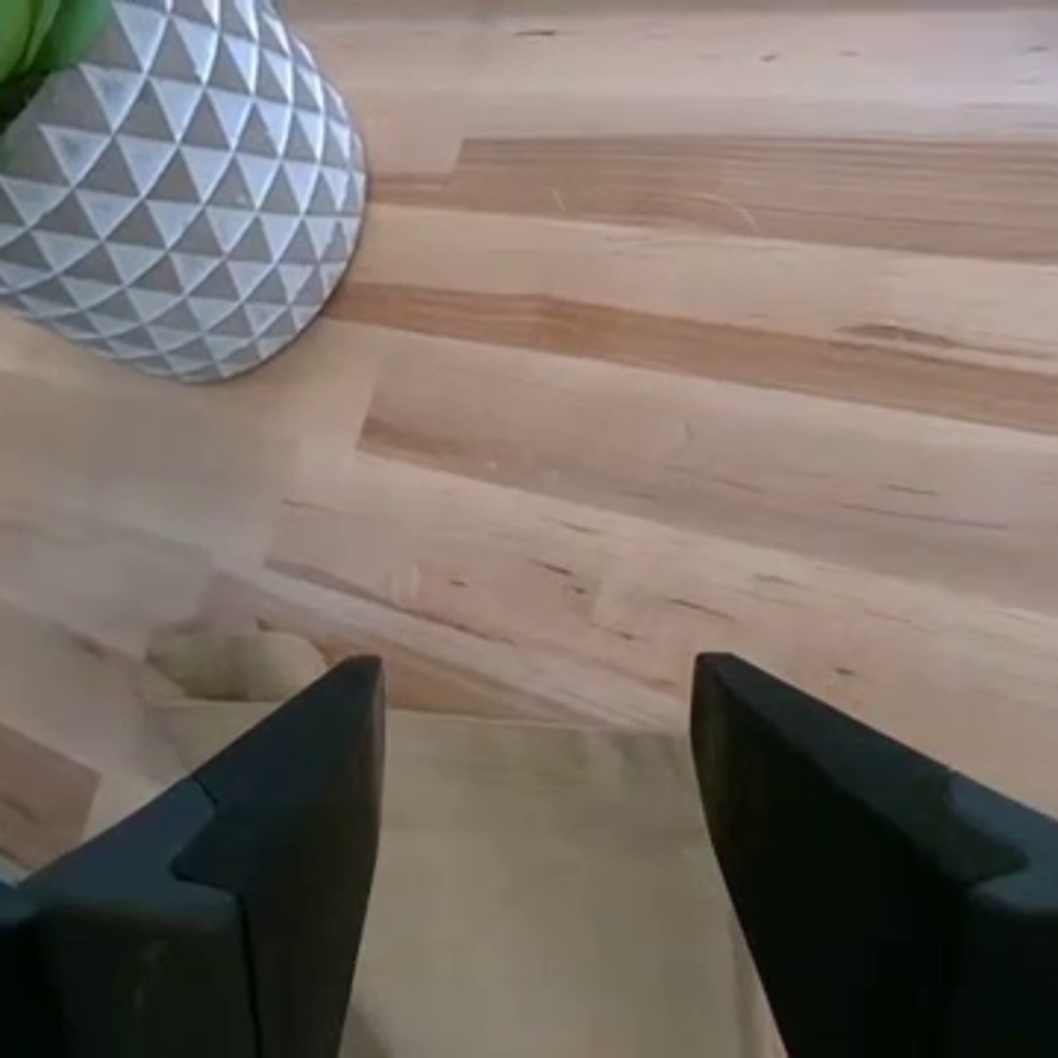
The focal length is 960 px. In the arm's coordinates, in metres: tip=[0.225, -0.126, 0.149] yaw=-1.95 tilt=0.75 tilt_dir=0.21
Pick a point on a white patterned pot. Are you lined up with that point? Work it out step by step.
White patterned pot: at (151, 224)
Spot straight below the gripper: (781, 735)
Gap right in the picture ≈ -0.143 m
Gap up in the picture ≈ 0.138 m
Picture right, in the arm's axes = (cos(yaw), sin(yaw)) = (cos(-1.95), sin(-1.95)) = (-0.370, -0.929)
Picture up, in the arm's axes = (-sin(yaw), cos(yaw)) = (0.929, -0.370)
Move = gap right * picture right + gap up * picture up = -0.143 * (-0.370, -0.929) + 0.138 * (0.929, -0.370) = (0.181, 0.082) m
Goal = tip + move = (0.225, -0.126) + (0.181, 0.082) = (0.406, -0.044) m
Distance to move = sqrt(0.181^2 + 0.082^2) = 0.199 m
Lined up (within 0.02 m)? 0.199 >= 0.02, so no
